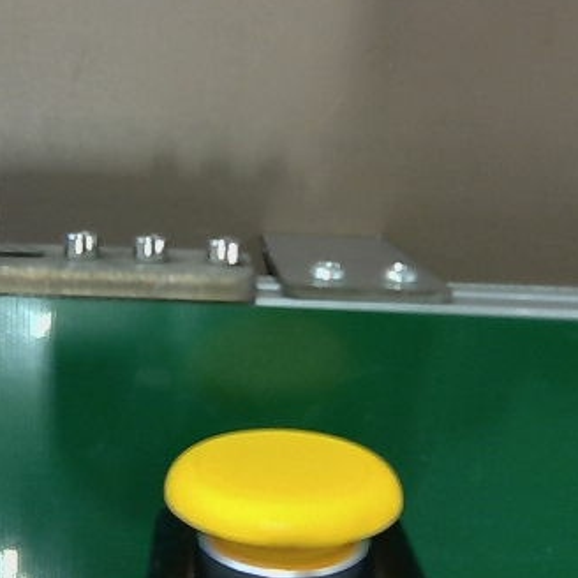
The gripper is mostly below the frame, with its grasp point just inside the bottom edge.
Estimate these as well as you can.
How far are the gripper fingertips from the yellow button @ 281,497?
36 mm

